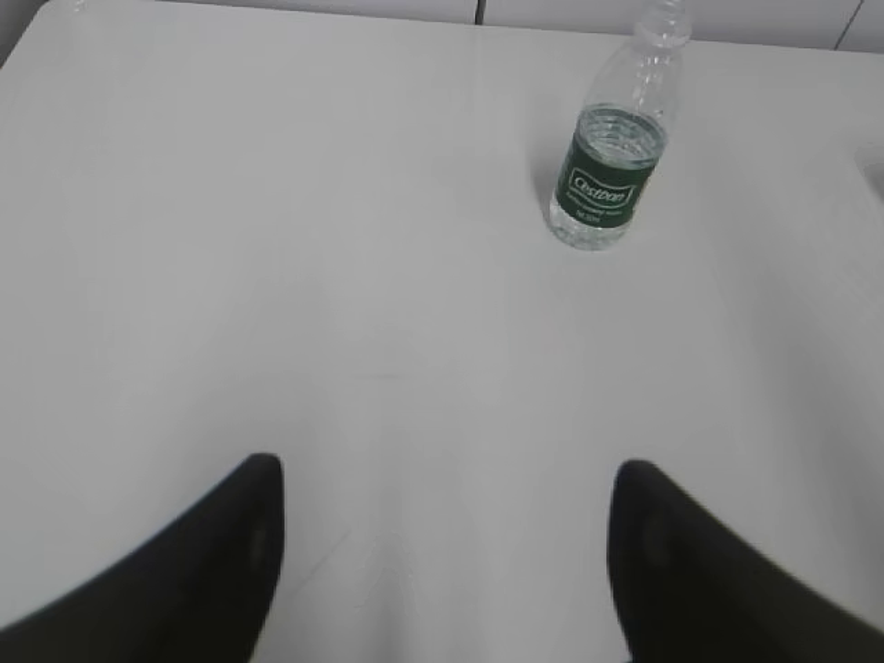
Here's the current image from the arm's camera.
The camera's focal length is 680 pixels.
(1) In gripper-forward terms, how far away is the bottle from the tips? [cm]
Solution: 32.6
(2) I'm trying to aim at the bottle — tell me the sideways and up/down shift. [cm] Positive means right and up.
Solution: (10.9, 4.0)
